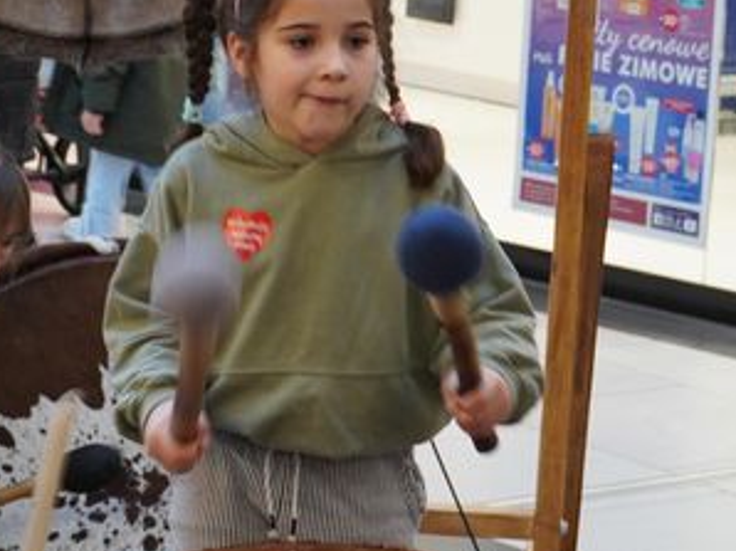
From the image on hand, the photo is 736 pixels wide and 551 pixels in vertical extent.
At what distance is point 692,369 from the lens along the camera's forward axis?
22.4ft

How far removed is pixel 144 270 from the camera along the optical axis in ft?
9.68

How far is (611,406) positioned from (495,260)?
346 cm

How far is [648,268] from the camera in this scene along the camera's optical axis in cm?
760

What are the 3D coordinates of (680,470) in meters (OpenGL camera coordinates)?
(0.69, -0.43, -5.79)

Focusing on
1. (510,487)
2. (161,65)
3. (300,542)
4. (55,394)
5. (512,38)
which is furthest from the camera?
(512,38)

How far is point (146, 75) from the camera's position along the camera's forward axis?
707 centimetres

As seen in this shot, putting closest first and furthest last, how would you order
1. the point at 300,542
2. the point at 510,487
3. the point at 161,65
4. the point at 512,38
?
the point at 300,542 → the point at 510,487 → the point at 161,65 → the point at 512,38

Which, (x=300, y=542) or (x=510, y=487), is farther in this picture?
(x=510, y=487)

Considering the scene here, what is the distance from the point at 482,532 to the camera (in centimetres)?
372

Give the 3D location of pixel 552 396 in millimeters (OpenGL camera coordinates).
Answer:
(250, -165, -3580)

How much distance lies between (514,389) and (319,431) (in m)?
0.24

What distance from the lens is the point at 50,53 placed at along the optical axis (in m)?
2.60

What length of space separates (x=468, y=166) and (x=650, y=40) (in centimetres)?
131

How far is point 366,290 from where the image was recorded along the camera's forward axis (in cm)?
291

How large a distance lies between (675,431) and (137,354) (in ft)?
11.2

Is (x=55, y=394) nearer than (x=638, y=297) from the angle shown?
Yes

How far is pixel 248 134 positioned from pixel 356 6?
0.20 meters

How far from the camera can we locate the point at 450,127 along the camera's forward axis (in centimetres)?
865

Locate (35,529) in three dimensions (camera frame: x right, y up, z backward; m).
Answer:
(-0.29, -0.22, -2.28)

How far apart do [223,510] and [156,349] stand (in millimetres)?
216

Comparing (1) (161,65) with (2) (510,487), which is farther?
(1) (161,65)

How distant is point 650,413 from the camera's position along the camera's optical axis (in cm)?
631
